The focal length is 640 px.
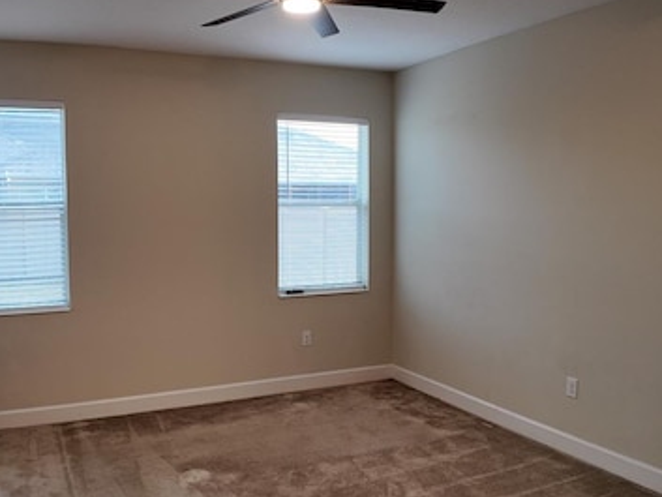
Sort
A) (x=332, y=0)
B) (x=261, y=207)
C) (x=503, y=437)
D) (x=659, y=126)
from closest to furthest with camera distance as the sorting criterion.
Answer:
(x=332, y=0), (x=659, y=126), (x=503, y=437), (x=261, y=207)

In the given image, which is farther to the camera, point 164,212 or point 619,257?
point 164,212

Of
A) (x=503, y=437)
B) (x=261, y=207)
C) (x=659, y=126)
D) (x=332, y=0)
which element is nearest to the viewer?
(x=332, y=0)

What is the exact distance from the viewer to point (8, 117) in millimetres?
3995

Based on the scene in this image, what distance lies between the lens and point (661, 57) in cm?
324

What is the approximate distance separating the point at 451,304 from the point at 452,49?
5.88 feet

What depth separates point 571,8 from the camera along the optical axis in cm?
353

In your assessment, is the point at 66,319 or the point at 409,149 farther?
the point at 409,149

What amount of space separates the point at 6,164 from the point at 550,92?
3410mm

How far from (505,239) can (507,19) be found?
134 cm

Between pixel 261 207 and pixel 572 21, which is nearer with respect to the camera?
pixel 572 21

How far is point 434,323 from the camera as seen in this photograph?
191 inches

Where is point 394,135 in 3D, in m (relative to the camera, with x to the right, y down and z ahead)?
(0.51, -0.91, 5.21)

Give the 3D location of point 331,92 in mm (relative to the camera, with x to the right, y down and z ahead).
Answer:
(-7, -1206, 4952)

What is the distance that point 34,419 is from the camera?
4081 millimetres

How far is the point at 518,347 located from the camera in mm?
4111

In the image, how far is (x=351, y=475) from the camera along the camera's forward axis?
3.41m

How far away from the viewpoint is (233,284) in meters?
4.68

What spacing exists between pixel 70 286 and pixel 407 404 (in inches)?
98.8

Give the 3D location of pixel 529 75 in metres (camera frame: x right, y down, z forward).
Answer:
(1.20, -1.04, 3.94)

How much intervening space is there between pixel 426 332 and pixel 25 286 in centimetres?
291

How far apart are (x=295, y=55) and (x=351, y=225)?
144 cm

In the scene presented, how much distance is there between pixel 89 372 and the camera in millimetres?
4240
